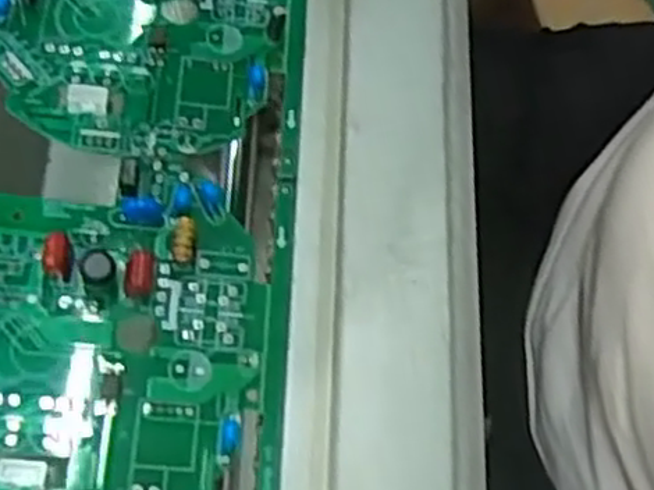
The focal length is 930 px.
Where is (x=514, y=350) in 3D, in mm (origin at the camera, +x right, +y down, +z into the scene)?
(83, 46, 413)

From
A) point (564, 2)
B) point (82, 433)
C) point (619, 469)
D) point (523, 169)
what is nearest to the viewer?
point (82, 433)

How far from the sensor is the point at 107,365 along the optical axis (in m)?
0.222

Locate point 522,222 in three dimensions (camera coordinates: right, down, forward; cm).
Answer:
(8.8, -1.0, 42.2)

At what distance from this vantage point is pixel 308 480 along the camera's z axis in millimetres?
213

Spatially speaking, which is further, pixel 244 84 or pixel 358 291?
pixel 244 84

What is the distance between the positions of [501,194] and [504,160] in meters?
0.021

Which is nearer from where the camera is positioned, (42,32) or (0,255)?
(0,255)

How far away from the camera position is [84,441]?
216 millimetres

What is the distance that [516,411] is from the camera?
16.25 inches

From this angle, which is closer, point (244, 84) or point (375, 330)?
point (375, 330)

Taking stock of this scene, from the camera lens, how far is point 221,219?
0.245 m

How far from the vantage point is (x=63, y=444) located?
21.5 centimetres

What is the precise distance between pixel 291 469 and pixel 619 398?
155mm

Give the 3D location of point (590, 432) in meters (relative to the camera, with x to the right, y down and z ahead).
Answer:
(0.098, 0.070, 0.350)

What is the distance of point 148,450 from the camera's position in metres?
0.218

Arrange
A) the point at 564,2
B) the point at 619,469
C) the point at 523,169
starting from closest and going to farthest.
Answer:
the point at 619,469
the point at 523,169
the point at 564,2

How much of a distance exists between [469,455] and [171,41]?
0.141 m

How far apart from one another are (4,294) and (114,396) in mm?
38

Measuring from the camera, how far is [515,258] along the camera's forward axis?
41.6cm

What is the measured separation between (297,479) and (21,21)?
148 millimetres

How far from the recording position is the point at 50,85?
25.0 cm

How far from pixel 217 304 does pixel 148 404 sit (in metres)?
0.031
